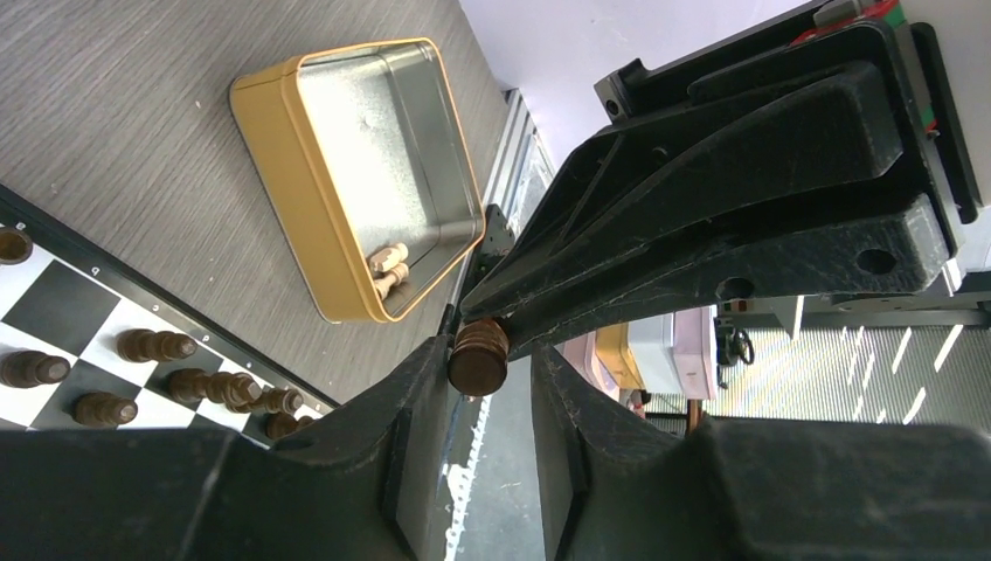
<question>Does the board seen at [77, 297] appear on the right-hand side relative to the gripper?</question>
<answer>No.</answer>
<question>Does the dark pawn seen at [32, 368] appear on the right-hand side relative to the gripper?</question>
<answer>No.</answer>
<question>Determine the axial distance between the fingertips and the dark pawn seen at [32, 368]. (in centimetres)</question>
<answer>2.2 centimetres.</answer>
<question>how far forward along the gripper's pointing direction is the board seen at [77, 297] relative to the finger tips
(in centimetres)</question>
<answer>5.7 centimetres.</answer>
